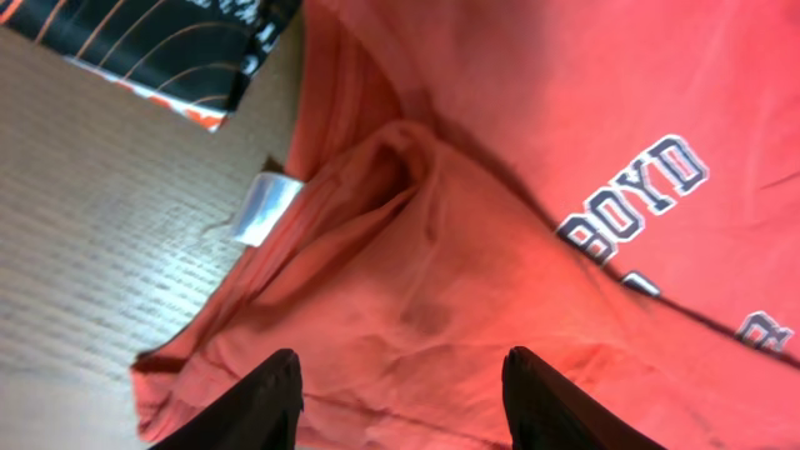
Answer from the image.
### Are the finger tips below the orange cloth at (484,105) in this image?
yes

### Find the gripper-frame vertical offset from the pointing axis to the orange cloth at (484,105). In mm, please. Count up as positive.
+40

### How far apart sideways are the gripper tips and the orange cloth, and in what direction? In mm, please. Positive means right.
+38

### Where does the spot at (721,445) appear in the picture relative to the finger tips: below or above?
below

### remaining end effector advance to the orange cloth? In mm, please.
120

